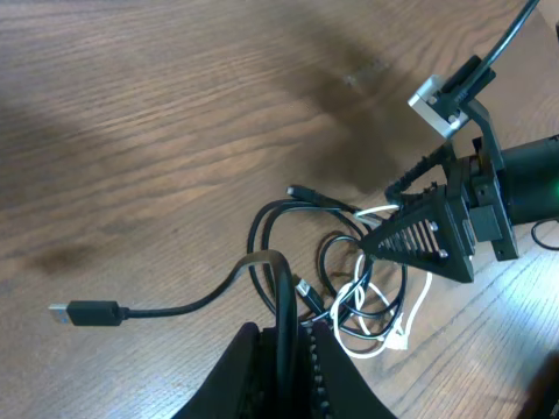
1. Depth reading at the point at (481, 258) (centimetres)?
45.1 cm
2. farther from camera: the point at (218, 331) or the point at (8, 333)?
The point at (218, 331)
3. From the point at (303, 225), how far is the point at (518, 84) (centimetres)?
48.3 cm
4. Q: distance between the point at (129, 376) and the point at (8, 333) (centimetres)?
8.4 cm
